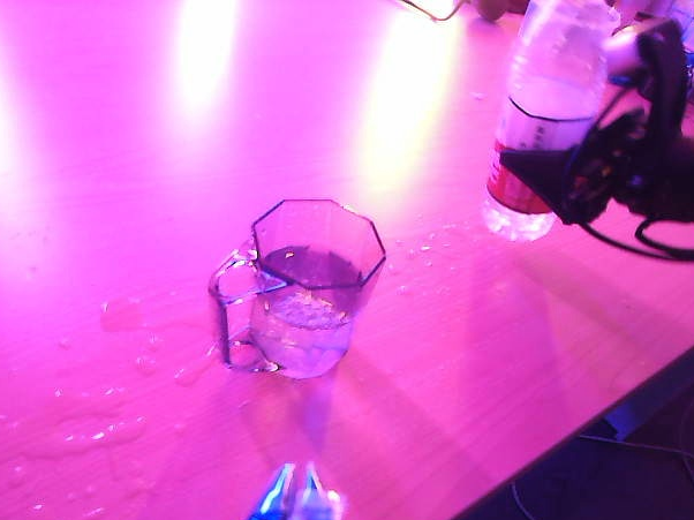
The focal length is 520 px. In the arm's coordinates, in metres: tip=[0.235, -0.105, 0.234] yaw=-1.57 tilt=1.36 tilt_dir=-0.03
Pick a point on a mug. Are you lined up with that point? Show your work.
Mug: pixel (289, 293)
Where the gripper would land if it went straight down: below the image
Error right in the image ≈ -0.011 m
Error up in the image ≈ 0.169 m
Image right, in the arm's axes = (cos(yaw), sin(yaw)) = (cos(-1.57), sin(-1.57)) = (0.001, -1.000)
Image up, in the arm's axes = (-sin(yaw), cos(yaw)) = (1.000, 0.001)
Move = error right · image right + error up · image up = -0.011 · (0.001, -1.000) + 0.169 · (1.000, 0.001) = (0.169, 0.011) m
New position = tip + move = (0.235, -0.105) + (0.169, 0.011) = (0.404, -0.094) m
Length of the move = √(0.169² + 0.011²) = 0.169 m
Lined up (within 0.02 m)? 0.169 ≥ 0.02, so no
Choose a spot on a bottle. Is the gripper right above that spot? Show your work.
Bottle: pixel (556, 83)
Where the gripper would land if it went straight down: below the image
Error right in the image ≈ 0.163 m
Error up in the image ≈ 0.343 m
Image right, in the arm's axes = (cos(yaw), sin(yaw)) = (cos(-1.57), sin(-1.57)) = (0.001, -1.000)
Image up, in the arm's axes = (-sin(yaw), cos(yaw)) = (1.000, 0.001)
Move = error right · image right + error up · image up = 0.163 · (0.001, -1.000) + 0.343 · (1.000, 0.001) = (0.343, -0.163) m
New position = tip + move = (0.235, -0.105) + (0.343, -0.163) = (0.578, -0.268) m
Length of the move = √(0.343² + (-0.163)²) = 0.380 m
Lined up (within 0.02 m)? 0.380 ≥ 0.02, so no
